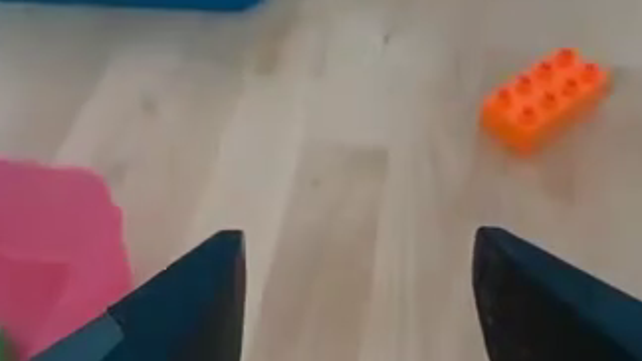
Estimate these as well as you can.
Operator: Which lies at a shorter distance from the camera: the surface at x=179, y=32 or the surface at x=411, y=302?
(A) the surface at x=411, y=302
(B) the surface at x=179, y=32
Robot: (A)
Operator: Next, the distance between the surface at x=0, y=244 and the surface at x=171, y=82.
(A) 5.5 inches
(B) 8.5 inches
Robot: (A)
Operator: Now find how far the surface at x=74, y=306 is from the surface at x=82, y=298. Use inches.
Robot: 0.2 inches
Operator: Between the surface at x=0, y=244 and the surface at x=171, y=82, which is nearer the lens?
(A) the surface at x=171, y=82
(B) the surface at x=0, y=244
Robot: (B)
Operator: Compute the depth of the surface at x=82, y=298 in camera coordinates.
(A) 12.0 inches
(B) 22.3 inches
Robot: (A)
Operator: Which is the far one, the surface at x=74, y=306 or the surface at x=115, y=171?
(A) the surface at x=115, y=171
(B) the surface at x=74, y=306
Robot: (A)
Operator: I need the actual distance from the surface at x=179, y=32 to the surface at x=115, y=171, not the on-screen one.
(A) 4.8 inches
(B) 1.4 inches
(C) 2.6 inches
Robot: (A)
